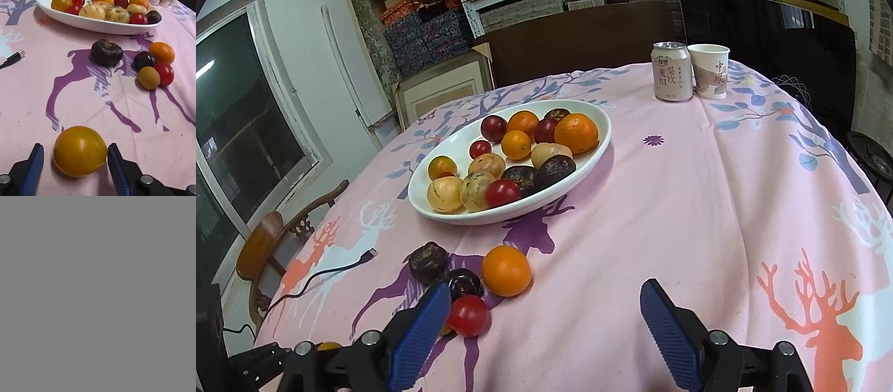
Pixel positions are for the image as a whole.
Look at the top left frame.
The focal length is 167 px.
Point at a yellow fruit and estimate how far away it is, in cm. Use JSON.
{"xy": [80, 150], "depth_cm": 10.3}
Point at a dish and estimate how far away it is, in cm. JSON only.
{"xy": [67, 20], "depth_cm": 22.4}
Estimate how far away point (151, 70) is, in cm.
17.6
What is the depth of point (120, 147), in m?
0.142
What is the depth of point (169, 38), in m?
0.284
